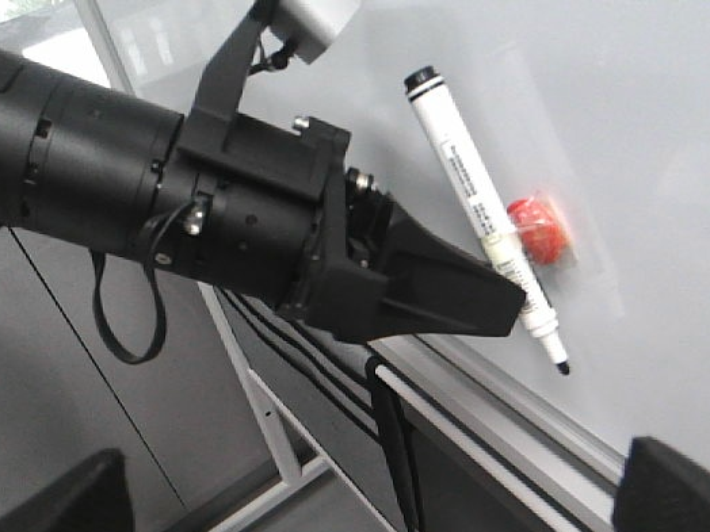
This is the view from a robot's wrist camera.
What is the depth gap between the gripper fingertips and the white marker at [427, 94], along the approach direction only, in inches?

That'd be 6.9 in.

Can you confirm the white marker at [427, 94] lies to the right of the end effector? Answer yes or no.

yes

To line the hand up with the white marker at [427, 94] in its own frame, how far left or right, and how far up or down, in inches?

Go 0.8 in to the right and 2.3 in up.

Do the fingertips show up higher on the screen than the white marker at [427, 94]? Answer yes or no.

No.

